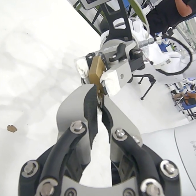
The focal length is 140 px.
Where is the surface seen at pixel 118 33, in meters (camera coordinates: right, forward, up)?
(0.036, 0.234, 0.111)

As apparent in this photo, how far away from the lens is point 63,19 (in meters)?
0.47

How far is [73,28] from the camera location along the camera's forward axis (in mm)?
501

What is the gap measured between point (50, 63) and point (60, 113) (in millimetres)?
271

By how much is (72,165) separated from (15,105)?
19.9 centimetres

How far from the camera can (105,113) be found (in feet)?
0.36

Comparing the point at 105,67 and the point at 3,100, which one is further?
the point at 3,100

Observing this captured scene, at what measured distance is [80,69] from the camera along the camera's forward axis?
127 mm

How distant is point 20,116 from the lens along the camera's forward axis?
230mm

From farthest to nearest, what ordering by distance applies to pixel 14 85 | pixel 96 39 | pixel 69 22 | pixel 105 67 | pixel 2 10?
pixel 96 39 > pixel 69 22 > pixel 2 10 > pixel 14 85 > pixel 105 67

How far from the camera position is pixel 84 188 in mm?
61

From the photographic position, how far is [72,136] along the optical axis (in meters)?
0.08

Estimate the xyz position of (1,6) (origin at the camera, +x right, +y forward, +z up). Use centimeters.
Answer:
(-21.1, 29.4, 20.0)

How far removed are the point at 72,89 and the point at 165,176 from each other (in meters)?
0.32

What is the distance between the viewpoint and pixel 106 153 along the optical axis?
13.82 inches

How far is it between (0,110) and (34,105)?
5.7 cm

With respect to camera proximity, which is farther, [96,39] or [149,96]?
[149,96]

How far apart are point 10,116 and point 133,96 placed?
2.38 metres

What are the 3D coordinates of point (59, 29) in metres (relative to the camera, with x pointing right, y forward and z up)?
(-0.119, 0.432, 0.212)

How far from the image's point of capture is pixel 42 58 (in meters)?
0.33

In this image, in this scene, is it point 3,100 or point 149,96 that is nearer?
point 3,100

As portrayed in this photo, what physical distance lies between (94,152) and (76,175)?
250 mm

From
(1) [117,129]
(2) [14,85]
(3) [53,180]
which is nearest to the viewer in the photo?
(3) [53,180]
